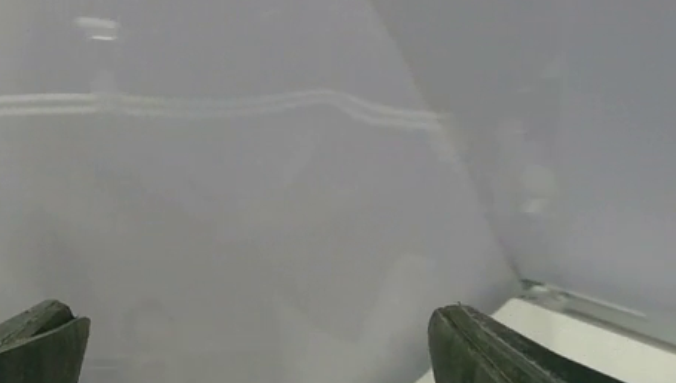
Q: i need the depth for the spot at (x=403, y=69)
A: 90.9 centimeters
Q: i need the depth for the spot at (x=571, y=27)
A: 64.2 centimeters
Q: i need the depth for the spot at (x=254, y=367)
A: 85.2 centimeters
Q: i need the depth for the spot at (x=95, y=67)
A: 73.2 centimeters
